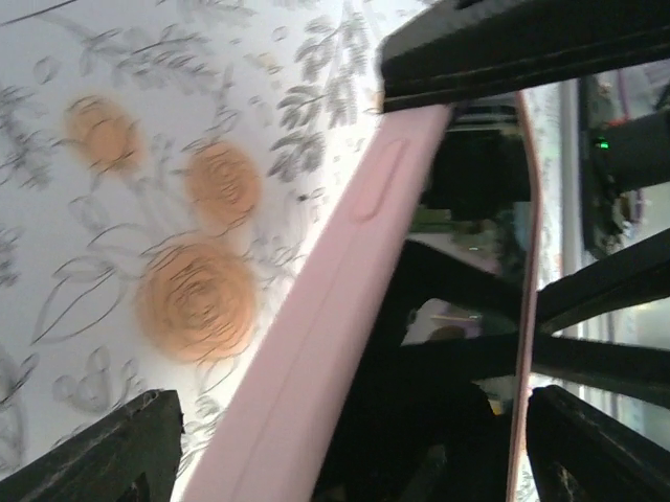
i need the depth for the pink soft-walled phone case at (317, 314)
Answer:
2.0 inches
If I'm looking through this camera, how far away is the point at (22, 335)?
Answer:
4.3 inches
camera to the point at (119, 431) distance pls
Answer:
2.9 inches
